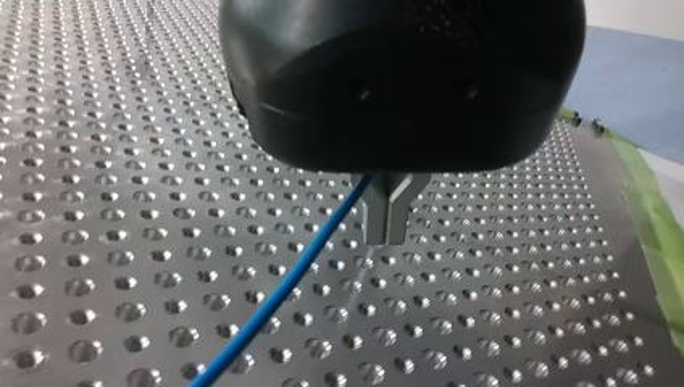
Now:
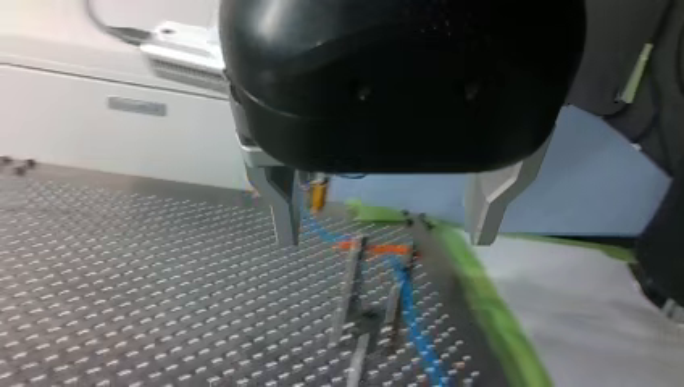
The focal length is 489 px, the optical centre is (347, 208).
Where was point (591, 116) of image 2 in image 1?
out of view
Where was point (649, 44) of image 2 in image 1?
out of view
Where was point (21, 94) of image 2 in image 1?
out of view
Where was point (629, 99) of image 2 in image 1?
out of view
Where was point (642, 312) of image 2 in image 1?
out of view
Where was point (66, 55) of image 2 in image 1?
out of view
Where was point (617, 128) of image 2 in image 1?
out of view
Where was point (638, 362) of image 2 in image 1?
out of view
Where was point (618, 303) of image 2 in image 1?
out of view
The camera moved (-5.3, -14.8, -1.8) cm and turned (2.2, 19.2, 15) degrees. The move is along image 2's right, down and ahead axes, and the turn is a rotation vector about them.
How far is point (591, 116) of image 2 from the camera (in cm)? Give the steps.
Same point in image 1: out of view, so can't triangulate
Estimated depth: about 114.3 cm
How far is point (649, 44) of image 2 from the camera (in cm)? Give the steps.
Same point in image 1: out of view, so can't triangulate
Estimated depth: about 104.6 cm
